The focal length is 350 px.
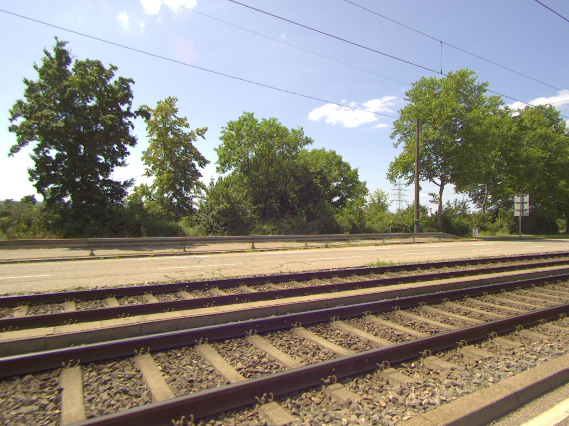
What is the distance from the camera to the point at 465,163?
38231 mm

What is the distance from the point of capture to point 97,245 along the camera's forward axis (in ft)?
55.4

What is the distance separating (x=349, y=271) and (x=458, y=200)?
44972 mm

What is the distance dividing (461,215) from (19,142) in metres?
49.4

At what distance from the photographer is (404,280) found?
27.8 ft

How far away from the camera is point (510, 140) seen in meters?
51.7

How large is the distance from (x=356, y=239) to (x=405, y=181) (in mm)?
16087

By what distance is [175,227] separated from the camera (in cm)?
2049

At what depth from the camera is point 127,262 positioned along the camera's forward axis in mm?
12160

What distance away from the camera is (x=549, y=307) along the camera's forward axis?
18.8 ft

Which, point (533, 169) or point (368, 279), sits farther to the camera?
point (533, 169)

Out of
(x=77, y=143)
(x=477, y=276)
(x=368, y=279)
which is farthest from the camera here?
(x=77, y=143)

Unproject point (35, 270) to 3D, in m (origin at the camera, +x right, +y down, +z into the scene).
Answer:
(-7.40, 1.66, 10.04)

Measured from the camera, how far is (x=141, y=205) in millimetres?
21811

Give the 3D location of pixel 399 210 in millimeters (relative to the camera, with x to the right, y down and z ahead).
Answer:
(12343, -241, 38401)

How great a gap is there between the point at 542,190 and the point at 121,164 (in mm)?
59055

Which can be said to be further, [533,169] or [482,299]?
[533,169]

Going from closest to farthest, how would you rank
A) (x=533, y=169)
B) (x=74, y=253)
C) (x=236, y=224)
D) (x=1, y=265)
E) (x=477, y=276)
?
1. (x=477, y=276)
2. (x=1, y=265)
3. (x=74, y=253)
4. (x=236, y=224)
5. (x=533, y=169)

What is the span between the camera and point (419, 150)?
38.7m

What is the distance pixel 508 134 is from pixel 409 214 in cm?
1713

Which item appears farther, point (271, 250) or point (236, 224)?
point (236, 224)

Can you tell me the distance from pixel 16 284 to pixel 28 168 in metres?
12.1

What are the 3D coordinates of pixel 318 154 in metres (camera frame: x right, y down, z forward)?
(6.98, -11.55, 73.13)
